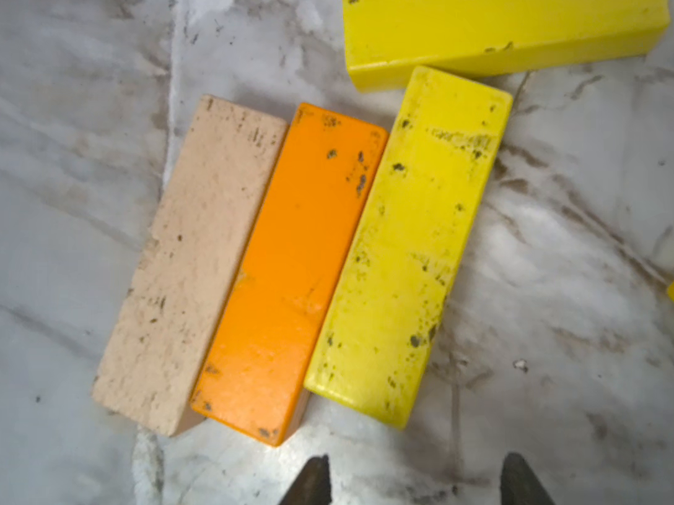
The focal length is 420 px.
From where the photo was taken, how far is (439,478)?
0.382 ft

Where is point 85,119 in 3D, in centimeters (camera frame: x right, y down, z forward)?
(-8.4, -4.3, 16.3)

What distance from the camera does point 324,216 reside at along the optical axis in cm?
12.2

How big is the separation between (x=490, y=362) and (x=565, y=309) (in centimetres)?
2.6

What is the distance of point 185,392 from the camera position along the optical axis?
0.420 feet

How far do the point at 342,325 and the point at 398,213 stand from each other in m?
0.033

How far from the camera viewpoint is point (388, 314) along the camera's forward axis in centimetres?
11.3

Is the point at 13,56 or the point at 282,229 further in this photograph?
the point at 13,56

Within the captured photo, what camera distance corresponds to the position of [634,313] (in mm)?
104

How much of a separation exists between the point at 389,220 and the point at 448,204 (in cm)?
1.7

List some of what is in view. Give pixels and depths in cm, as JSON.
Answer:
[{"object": "bare-wood block", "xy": [191, 266], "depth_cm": 13.3}, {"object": "orange block", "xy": [290, 271], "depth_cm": 12.4}, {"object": "yellow block", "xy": [409, 246], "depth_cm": 11.3}]

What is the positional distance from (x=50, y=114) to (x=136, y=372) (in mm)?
95

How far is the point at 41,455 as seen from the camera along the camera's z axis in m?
0.155

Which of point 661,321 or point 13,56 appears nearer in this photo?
point 661,321

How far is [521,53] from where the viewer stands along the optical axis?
0.110 m

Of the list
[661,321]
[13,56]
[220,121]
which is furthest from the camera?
[13,56]

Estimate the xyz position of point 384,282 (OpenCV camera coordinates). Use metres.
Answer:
(0.014, 0.008, 0.114)

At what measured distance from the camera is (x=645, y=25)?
0.097 metres
